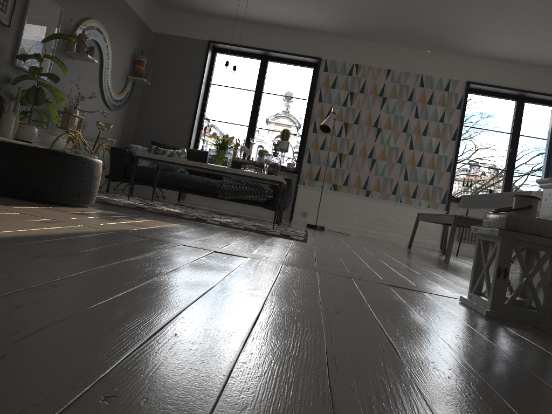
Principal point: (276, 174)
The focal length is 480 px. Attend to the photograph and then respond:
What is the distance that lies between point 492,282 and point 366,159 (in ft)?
18.6

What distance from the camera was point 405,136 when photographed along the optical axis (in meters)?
7.36

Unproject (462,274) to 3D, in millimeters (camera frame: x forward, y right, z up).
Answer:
(3489, 1362, -729)

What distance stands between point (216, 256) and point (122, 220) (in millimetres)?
1014

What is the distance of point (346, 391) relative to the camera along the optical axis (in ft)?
2.48

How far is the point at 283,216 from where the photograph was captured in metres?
7.67

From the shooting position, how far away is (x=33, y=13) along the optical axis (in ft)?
15.3

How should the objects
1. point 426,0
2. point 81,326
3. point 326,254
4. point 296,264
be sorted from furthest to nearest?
point 426,0, point 326,254, point 296,264, point 81,326

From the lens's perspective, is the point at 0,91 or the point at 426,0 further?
the point at 426,0

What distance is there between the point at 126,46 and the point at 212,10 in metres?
1.45

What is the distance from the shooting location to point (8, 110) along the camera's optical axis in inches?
166

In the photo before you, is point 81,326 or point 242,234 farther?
point 242,234

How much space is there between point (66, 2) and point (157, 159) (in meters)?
2.18

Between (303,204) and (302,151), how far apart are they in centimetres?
83

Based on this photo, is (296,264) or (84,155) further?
(84,155)

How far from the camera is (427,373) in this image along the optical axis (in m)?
0.92

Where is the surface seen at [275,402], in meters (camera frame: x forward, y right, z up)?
(0.66, 0.00, -0.32)

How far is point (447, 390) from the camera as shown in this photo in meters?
0.85

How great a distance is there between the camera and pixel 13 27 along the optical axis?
4.44 m

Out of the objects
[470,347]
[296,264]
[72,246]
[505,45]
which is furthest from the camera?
[505,45]

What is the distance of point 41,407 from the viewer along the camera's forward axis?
1.73ft

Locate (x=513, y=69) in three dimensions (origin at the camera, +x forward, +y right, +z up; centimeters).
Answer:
(731, 365, 160)

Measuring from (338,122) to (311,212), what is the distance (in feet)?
4.83
